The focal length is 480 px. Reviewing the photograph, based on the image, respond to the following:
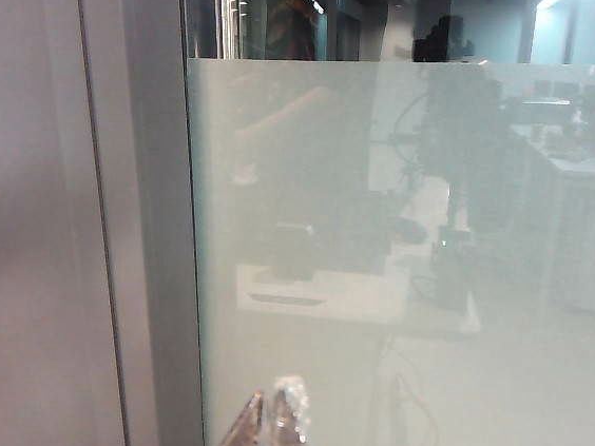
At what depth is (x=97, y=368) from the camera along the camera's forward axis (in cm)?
37.0

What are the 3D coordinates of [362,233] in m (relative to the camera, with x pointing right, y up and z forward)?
(0.046, -0.008, 0.341)

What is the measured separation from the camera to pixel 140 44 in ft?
0.94

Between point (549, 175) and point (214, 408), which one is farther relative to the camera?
point (214, 408)

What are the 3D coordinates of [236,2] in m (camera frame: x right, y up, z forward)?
(-0.040, 0.145, 0.317)

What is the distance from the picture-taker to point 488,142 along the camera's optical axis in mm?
303

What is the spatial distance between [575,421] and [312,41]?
0.33 m

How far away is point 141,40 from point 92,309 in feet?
0.62

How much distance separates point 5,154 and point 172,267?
13.4cm

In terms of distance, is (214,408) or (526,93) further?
(214,408)

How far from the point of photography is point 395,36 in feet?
0.99

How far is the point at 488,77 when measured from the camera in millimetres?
293

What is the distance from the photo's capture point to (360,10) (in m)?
0.30

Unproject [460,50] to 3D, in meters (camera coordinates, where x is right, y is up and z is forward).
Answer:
(0.101, 0.108, 0.293)

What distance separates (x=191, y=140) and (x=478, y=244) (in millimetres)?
215

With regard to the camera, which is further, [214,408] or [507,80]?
[214,408]

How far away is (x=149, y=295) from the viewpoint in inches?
13.09

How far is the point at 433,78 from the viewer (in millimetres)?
301

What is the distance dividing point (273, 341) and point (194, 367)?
6.9 cm

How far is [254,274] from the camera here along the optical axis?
373mm

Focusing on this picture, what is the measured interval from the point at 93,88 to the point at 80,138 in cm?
3.4
